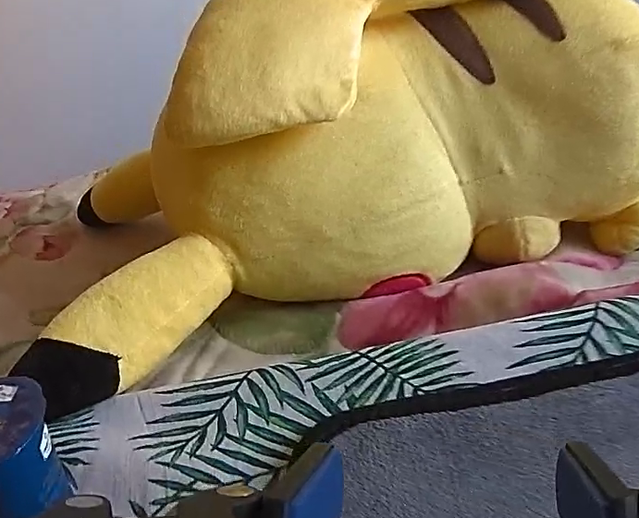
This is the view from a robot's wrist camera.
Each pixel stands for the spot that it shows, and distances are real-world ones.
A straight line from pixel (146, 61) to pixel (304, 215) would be 1117 mm long.
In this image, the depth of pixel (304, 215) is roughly 406 mm.
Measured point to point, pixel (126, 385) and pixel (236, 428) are 78 mm apart.
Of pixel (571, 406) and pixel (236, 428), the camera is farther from pixel (236, 428).
